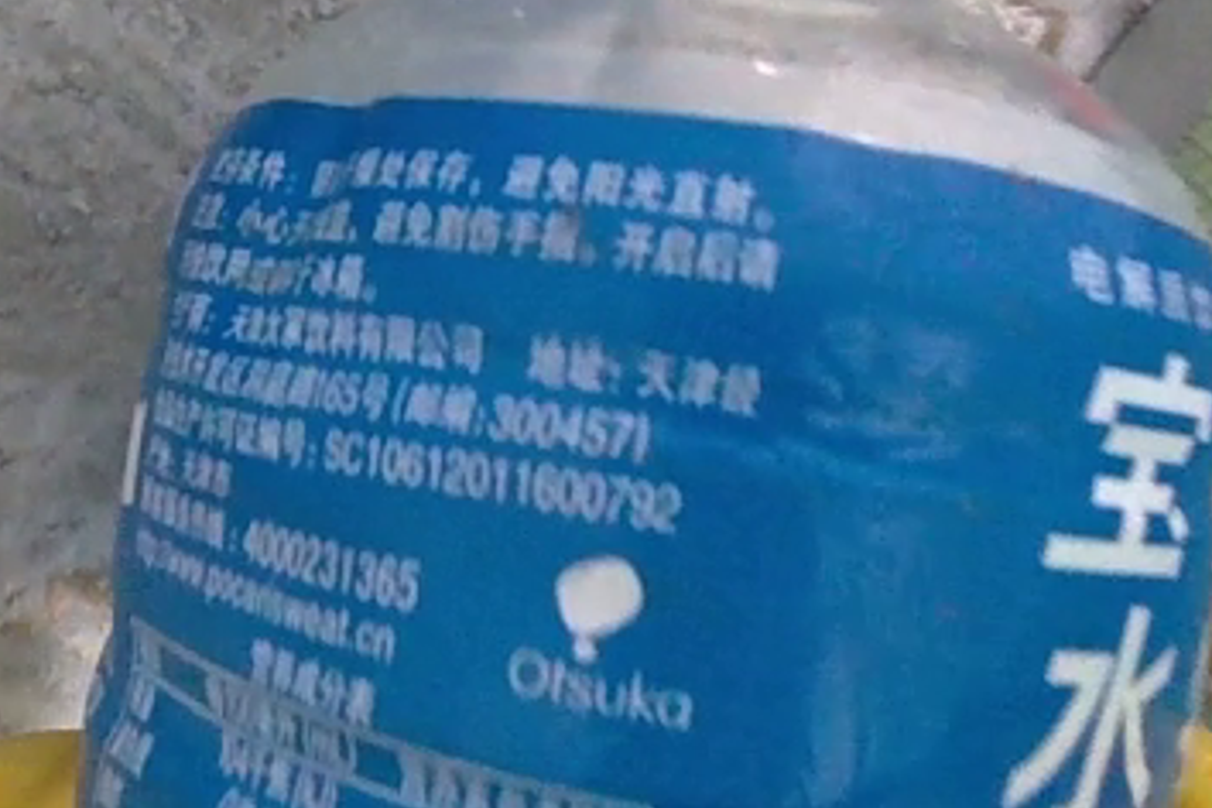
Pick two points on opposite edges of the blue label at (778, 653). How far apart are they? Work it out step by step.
Real span ≈ 5.8 cm
Edge pixels: (118, 569), (1194, 707)
Span in the image = √((1194 − 118)² + (707 − 569)²) = 1085 px
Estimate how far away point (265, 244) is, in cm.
7.0
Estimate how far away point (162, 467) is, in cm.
7.3
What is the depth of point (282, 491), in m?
0.065
